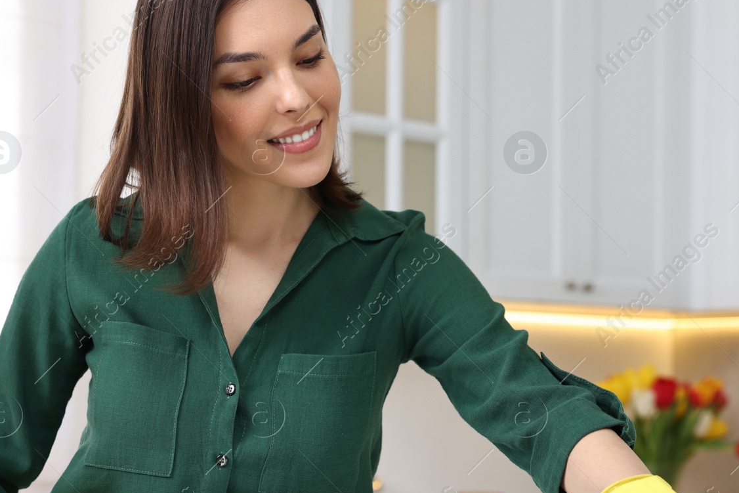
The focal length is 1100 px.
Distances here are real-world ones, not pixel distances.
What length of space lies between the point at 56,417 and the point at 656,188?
211 centimetres

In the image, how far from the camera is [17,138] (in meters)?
2.19

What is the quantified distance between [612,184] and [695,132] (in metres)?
0.33

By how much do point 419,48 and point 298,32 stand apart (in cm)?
142

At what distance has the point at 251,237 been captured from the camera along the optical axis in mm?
1274

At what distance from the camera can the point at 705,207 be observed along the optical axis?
298 cm

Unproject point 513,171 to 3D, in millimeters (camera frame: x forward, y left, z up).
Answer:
(2682, -352, 184)

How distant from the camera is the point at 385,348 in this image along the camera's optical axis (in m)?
1.22

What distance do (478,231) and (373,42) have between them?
1.67ft

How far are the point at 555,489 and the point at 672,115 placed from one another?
2181mm

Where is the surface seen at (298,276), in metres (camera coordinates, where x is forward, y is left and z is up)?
(1.22, 0.08, -0.03)

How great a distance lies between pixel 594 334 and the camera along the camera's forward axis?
3.15m

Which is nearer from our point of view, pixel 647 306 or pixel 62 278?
pixel 62 278

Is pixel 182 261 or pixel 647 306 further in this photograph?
pixel 647 306

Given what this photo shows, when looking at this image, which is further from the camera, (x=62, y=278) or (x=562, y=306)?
(x=562, y=306)

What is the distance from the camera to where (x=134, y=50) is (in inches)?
48.0

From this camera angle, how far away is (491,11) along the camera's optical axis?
105 inches

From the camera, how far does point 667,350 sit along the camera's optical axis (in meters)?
3.35

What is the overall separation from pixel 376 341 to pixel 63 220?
366mm

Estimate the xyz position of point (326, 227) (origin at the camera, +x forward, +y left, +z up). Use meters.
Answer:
(1.27, 0.05, 0.02)

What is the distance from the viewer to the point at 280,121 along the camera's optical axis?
115 cm
